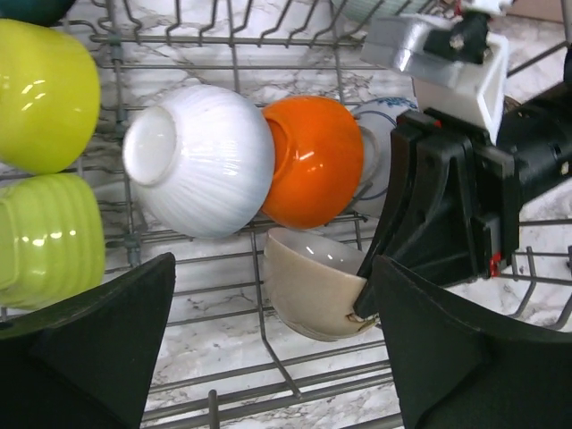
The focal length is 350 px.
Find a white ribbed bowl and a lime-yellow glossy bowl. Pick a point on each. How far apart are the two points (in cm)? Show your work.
White ribbed bowl: pixel (201, 161), depth ≈ 22.5 cm
Lime-yellow glossy bowl: pixel (45, 94), depth ≈ 22.4 cm
Gap across the image ≈ 11.0 cm
Depth gap = 22.5 - 22.4 = 0.1 cm
Distance = √(gap across the image² + depth gap²) = √(11.0² + 0.1²) = 11.0 cm
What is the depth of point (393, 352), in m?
0.120
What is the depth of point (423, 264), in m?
0.221
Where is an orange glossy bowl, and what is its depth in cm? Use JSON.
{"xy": [313, 161], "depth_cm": 25.9}
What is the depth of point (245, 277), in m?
0.364
